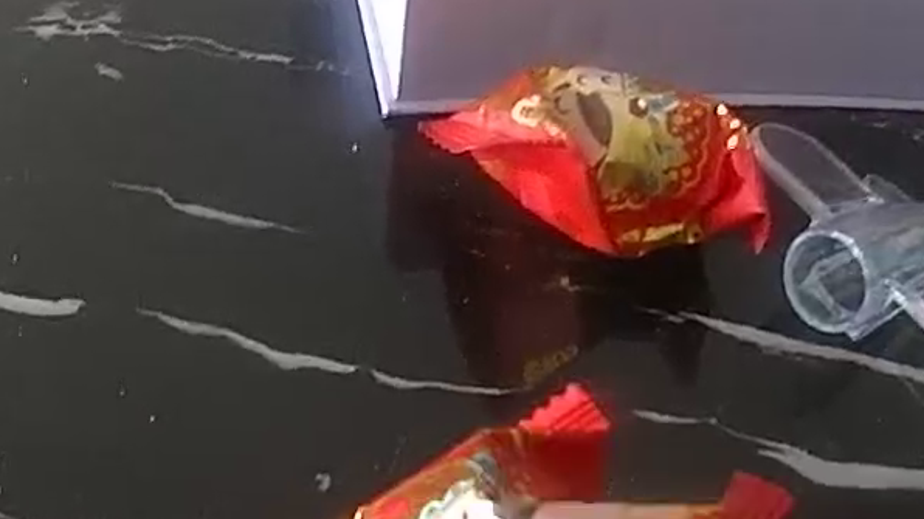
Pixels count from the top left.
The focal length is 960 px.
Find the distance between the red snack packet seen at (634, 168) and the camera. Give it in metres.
roughly 0.180m
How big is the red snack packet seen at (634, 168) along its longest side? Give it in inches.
roughly 2.7in
